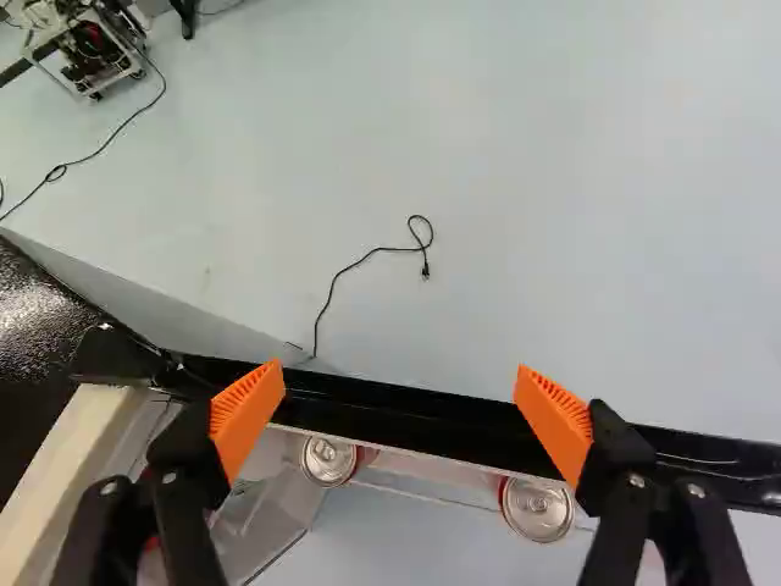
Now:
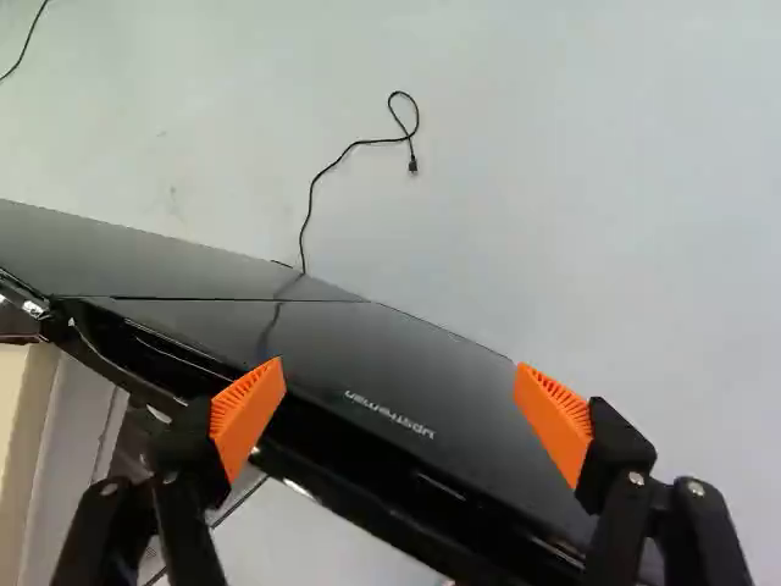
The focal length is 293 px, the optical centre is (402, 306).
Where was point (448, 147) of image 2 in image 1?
[456, 259]
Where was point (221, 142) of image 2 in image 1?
[262, 237]
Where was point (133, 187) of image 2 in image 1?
[173, 264]
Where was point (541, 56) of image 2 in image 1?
[532, 200]
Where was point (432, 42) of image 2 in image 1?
[446, 183]
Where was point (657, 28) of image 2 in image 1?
[624, 185]
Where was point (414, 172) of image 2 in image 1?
[426, 276]
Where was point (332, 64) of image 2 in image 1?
[366, 190]
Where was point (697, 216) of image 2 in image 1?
[680, 333]
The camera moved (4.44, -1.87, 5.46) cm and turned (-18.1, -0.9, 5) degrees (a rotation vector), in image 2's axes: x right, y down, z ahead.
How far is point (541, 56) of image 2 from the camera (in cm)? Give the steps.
Same point in image 1: (532, 200)
Lens distortion: small
Without the rotation = (532, 200) rotated by (18.1, 0.9, -5) degrees = (548, 61)
Parallax in x = 548 - 541 = 7 px, too small to triangulate
Depth: about 90.5 cm
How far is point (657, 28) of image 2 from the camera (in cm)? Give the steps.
Same point in image 1: (624, 185)
Lens distortion: too large to triangulate
Depth: about 84.7 cm
